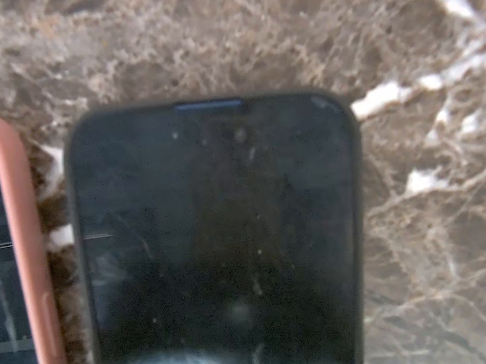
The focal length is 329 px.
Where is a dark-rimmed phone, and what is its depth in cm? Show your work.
Location: (215, 252)
Edges: (87, 304), (362, 299)
Size in the image = √((362 - 87)² + (304 - 299)²) = 275 px
True size ≈ 7.2 cm
Distance = focal length × true size / size in the image = 329 × 7.2 / 275 = 8.6 cm
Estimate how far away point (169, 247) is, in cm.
8.4
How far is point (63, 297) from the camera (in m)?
0.097
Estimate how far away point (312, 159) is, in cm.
8.0
